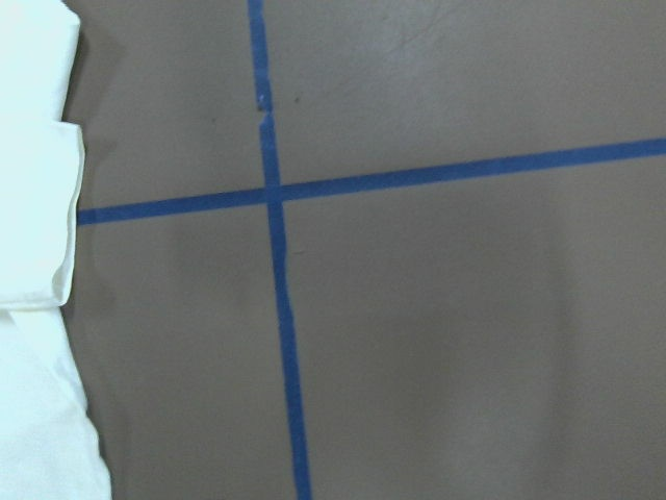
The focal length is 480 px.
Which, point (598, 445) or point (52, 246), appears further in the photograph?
point (52, 246)

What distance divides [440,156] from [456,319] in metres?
0.097

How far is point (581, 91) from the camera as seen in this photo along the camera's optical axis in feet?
0.923

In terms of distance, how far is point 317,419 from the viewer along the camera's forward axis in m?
0.285

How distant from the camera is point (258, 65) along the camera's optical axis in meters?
0.302

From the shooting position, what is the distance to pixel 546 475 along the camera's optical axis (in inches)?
10.65

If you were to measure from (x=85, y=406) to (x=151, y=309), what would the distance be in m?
0.071

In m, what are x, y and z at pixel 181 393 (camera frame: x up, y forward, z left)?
(-0.088, 0.294, 0.093)

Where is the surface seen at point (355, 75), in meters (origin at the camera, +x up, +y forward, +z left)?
(0.106, 0.295, -0.013)

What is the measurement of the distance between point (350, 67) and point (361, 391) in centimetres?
19.6

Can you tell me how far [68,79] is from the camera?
0.310m

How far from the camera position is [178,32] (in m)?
0.309

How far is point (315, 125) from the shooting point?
0.971 ft

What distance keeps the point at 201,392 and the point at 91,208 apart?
136mm

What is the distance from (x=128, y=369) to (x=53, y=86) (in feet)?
0.606

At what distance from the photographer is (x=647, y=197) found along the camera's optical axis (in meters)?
0.274

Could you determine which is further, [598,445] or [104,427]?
[104,427]

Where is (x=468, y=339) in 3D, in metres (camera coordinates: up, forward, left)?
(-0.053, 0.279, -0.078)

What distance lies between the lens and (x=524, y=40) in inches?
11.27

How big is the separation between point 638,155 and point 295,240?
0.674ft
